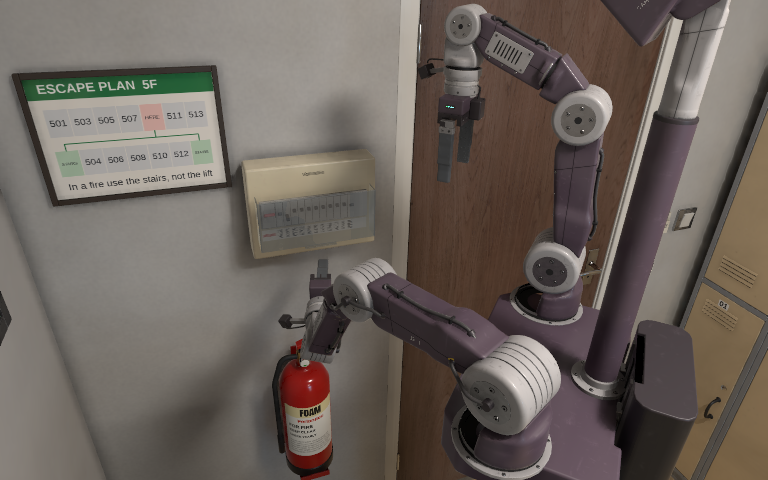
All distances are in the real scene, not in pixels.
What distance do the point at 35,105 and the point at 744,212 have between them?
208.3 centimetres

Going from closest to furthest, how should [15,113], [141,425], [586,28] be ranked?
[15,113] < [586,28] < [141,425]

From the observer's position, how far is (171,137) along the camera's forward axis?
3.814 ft

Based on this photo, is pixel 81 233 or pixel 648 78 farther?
pixel 648 78

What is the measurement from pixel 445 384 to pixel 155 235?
115.5 centimetres

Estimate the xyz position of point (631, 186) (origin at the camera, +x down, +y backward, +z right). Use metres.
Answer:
(-0.180, -1.742, 0.834)

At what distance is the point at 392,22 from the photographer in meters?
1.218

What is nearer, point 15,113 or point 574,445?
point 574,445

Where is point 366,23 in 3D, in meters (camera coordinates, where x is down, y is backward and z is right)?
(-0.502, -1.199, -0.041)

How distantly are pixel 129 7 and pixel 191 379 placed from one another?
98.5 cm

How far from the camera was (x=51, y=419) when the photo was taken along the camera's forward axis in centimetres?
118.9

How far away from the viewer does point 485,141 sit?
1.478 metres

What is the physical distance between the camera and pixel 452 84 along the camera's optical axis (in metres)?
0.932

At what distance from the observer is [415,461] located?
6.778 ft

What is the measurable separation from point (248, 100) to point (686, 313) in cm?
185.4

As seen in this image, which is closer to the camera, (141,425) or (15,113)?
(15,113)

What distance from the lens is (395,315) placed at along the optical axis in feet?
2.633

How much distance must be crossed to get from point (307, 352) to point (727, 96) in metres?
1.600

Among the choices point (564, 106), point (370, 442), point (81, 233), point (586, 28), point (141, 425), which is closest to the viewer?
point (564, 106)

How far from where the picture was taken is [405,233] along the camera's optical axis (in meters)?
1.516

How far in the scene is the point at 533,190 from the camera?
162.3cm

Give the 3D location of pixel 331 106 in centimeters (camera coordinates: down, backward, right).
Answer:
(-32.6, -126.2, -12.8)

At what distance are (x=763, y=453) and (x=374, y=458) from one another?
139.1 centimetres
